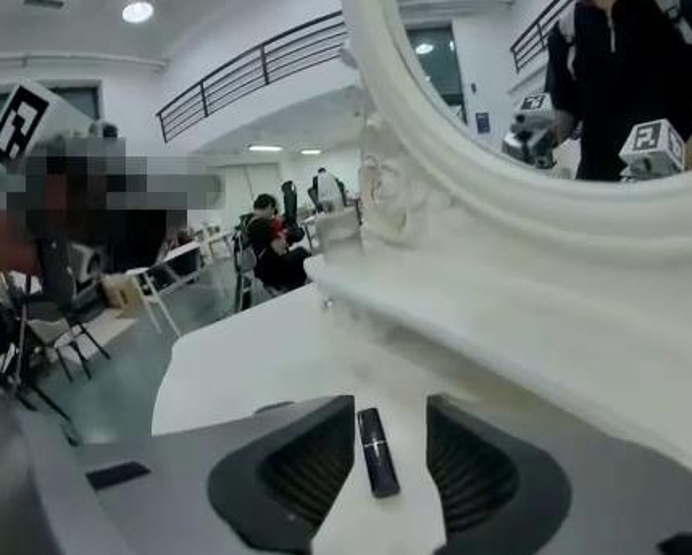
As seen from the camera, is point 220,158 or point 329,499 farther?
point 220,158

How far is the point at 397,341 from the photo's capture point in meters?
0.309

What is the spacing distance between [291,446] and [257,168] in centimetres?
535.6

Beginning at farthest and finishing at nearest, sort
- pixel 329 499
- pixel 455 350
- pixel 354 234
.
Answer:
1. pixel 354 234
2. pixel 455 350
3. pixel 329 499

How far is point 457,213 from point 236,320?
452mm

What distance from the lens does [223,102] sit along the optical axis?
3802 millimetres

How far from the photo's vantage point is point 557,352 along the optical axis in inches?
4.55

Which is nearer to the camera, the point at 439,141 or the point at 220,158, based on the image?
the point at 439,141

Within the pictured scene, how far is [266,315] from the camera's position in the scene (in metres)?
0.478

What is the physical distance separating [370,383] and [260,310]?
0.322 metres

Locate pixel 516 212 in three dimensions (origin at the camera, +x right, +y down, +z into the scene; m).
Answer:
(0.144, -0.057, 0.174)

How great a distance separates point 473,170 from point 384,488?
278 millimetres

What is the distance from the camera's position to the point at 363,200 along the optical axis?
401 mm

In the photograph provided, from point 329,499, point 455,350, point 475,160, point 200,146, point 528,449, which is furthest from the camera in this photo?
point 200,146

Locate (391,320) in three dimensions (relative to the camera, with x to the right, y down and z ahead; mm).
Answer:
(42, 40, 222)

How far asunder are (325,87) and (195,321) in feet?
12.126

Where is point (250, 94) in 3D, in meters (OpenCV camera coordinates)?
(-1.743, -3.132, 3.626)

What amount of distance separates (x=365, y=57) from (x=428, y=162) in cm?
17.8

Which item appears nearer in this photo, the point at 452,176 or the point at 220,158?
the point at 452,176

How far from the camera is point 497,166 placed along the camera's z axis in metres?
0.183

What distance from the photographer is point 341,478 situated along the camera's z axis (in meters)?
0.091

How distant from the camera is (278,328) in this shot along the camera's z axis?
1.379 ft

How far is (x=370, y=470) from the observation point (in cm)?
15.5
